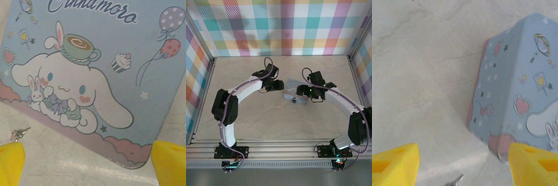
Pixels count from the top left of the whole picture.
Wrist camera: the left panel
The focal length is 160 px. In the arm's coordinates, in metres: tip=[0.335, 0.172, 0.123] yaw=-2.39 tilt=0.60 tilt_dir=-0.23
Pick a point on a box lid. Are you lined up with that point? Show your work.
Box lid: pixel (98, 69)
Spot straight below the gripper: (103, 134)
Gap right in the picture ≈ -0.002 m
Gap up in the picture ≈ 0.053 m
Picture right, in the arm's axes = (cos(yaw), sin(yaw)) = (cos(-2.39), sin(-2.39)) = (-0.731, -0.683)
Picture up, in the arm's axes = (-sin(yaw), cos(yaw)) = (0.683, -0.731)
Move = gap right × picture right + gap up × picture up = -0.002 × (-0.731, -0.683) + 0.053 × (0.683, -0.731) = (0.038, -0.037) m
Goal = tip + move = (0.335, 0.172) + (0.038, -0.037) = (0.373, 0.135) m
Length of the move = √(0.038² + (-0.037)²) = 0.053 m
Lined up (within 0.02 m)? 0.053 ≥ 0.02, so no
